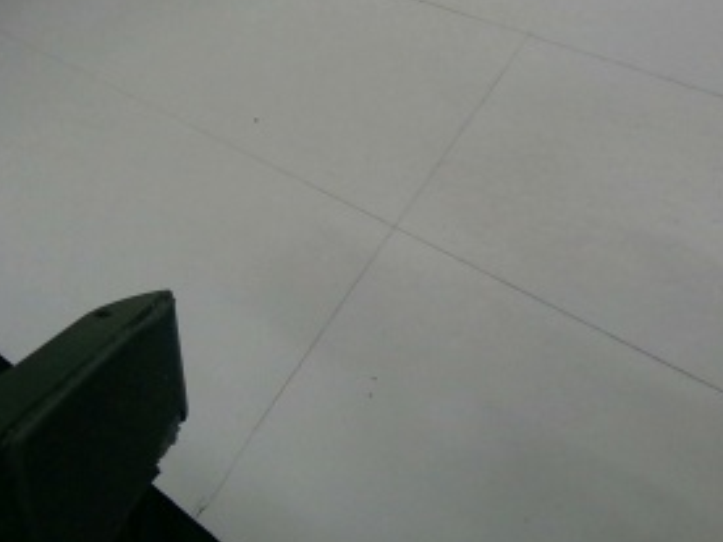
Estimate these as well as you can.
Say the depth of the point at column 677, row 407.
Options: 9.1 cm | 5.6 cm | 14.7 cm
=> 14.7 cm
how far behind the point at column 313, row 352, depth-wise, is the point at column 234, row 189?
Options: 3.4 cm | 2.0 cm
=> 3.4 cm
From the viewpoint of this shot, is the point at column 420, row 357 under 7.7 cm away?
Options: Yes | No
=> No
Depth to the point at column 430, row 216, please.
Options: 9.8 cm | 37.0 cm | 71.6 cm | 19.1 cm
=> 19.1 cm
